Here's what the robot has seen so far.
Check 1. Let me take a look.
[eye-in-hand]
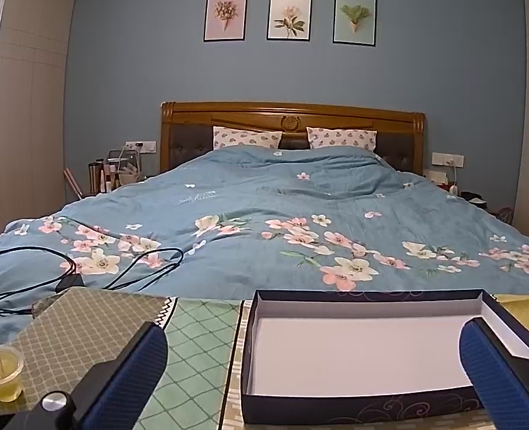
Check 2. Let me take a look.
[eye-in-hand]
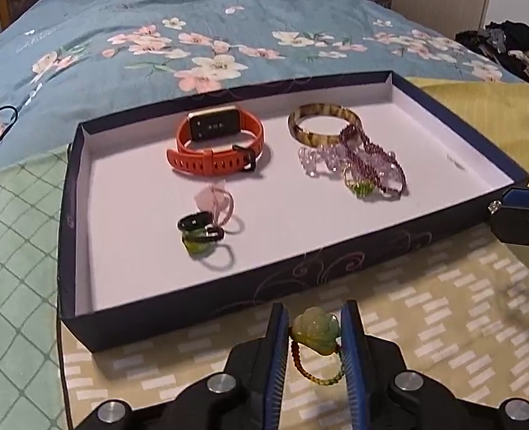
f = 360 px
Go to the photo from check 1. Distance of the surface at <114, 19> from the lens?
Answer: Roughly 2.36 m
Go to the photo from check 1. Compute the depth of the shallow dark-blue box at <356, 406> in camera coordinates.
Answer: Roughly 0.24 m
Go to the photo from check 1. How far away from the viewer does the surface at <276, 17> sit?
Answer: Roughly 2.26 m
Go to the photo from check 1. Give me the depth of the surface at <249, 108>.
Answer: Roughly 2.35 m
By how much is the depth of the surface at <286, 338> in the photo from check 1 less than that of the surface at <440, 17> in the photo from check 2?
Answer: 1.50 m
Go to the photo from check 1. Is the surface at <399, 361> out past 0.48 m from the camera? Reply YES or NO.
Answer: NO
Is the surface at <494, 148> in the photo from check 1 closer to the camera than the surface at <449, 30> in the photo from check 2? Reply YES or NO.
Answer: NO
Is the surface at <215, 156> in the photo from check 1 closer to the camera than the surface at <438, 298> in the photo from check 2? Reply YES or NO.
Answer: NO
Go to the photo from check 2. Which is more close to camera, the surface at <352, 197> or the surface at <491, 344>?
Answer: The surface at <491, 344>
